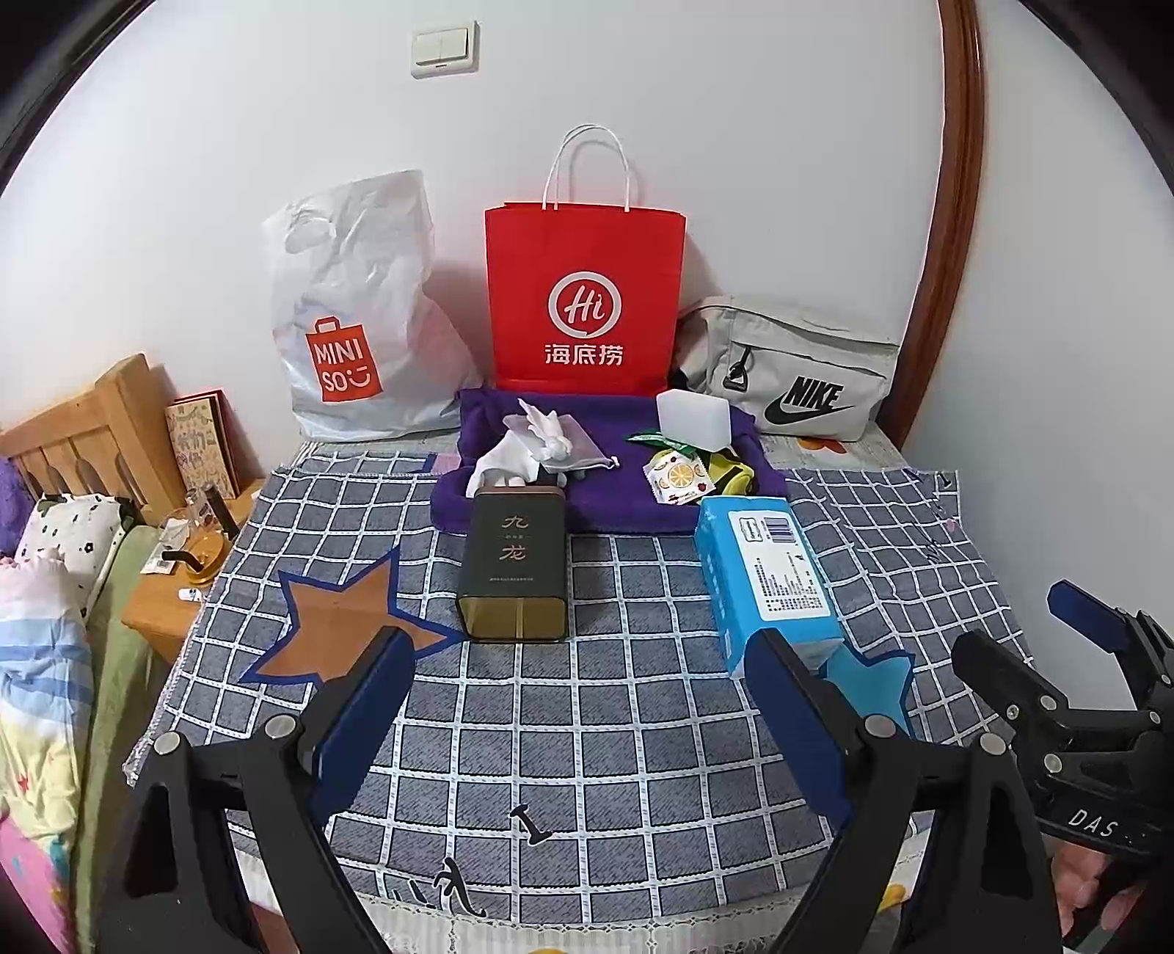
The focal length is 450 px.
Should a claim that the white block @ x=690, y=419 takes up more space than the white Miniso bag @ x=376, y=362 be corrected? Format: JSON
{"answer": "yes"}

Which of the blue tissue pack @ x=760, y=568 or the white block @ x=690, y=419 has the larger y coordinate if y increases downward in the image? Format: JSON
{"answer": "the blue tissue pack"}

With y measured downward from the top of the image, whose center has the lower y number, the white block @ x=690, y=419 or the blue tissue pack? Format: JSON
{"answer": "the white block"}

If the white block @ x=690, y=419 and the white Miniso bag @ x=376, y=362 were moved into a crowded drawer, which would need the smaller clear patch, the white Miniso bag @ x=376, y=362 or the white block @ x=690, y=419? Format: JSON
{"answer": "the white block"}

